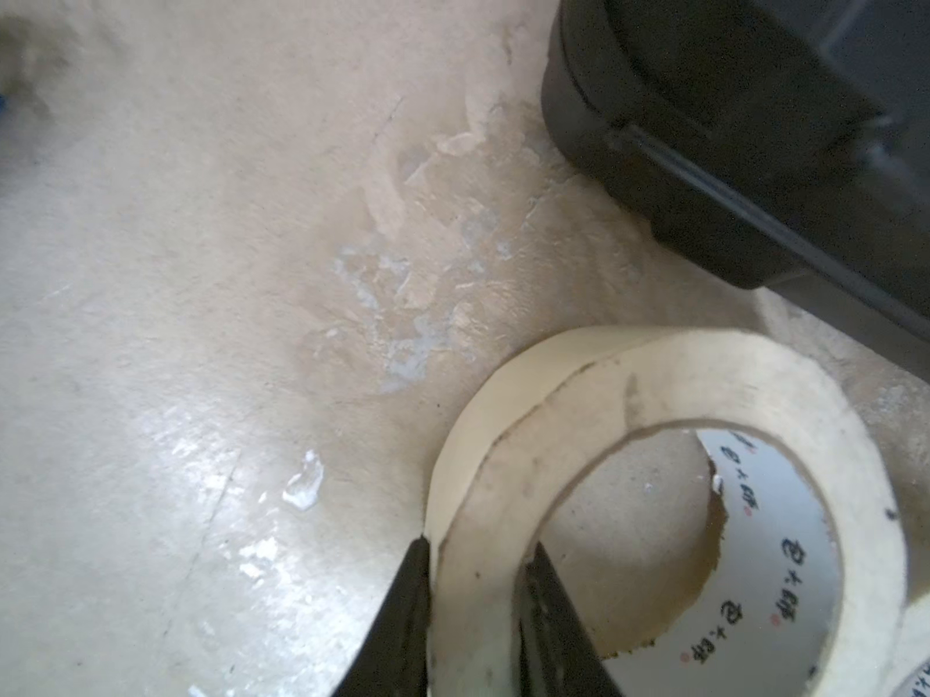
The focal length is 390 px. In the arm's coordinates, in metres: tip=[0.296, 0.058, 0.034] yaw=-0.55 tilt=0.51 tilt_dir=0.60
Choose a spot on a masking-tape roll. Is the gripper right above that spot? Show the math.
Masking-tape roll: pixel (791, 620)
Spot straight below the gripper: (480, 563)
Offset right in the picture ≈ 0.078 m
Offset up in the picture ≈ -0.016 m
Picture right, in the arm's axes = (cos(yaw), sin(yaw)) = (cos(-0.55), sin(-0.55)) = (0.853, -0.523)
Picture up, in the arm's axes = (-sin(yaw), cos(yaw)) = (0.523, 0.853)
Move = offset right * picture right + offset up * picture up = 0.078 * (0.853, -0.523) + (-0.016) * (0.523, 0.853) = (0.058, -0.054) m
Goal = tip + move = (0.296, 0.058) + (0.058, -0.054) = (0.354, 0.004) m
Length of the move = sqrt(0.058^2 + (-0.054)^2) = 0.079 m
Lined up (within 0.02 m)? 0.079 >= 0.02, so no
